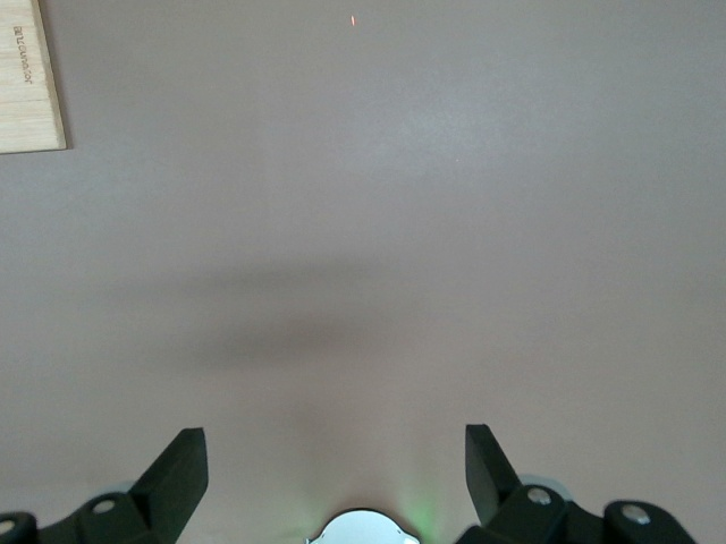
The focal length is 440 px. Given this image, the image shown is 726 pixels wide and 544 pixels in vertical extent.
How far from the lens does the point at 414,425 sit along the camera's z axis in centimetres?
68.6

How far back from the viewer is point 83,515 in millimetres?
101

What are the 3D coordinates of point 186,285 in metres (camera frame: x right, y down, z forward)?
(-0.266, 0.017, 0.651)

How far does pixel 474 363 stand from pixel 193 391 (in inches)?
17.24

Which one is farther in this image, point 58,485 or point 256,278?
point 58,485

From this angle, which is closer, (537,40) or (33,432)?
(537,40)

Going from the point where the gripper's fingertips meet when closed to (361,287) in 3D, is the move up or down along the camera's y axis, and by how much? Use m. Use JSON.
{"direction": "up", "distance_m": 0.040}

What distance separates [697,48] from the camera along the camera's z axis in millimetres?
570

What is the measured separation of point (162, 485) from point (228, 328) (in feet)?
1.860

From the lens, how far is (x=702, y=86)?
57.9 cm

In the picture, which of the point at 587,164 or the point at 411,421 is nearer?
the point at 587,164

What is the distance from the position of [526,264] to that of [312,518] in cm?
53.7

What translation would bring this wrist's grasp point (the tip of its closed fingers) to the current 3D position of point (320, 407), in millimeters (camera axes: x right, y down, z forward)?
(-60, 149, 520)

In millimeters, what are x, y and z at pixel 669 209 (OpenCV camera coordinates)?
(427, -91, 611)

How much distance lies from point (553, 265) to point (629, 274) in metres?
0.112

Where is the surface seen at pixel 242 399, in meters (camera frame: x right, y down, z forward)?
(-0.193, 0.197, 0.685)

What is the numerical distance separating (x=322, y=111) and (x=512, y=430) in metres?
0.554

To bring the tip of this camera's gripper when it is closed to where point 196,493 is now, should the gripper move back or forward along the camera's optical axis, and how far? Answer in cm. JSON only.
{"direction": "back", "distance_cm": 2.2}

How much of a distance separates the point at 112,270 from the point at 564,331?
2.224ft

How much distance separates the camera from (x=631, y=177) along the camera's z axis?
0.604 meters

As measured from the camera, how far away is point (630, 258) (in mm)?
626

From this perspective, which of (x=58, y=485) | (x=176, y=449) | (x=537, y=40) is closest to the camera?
(x=176, y=449)

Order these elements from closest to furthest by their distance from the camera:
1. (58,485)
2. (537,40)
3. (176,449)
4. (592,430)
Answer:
1. (176,449)
2. (537,40)
3. (592,430)
4. (58,485)

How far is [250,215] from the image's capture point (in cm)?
62.9

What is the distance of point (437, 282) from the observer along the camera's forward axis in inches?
25.22

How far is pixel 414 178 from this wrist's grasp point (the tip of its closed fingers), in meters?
0.495

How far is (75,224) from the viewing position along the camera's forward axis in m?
0.637
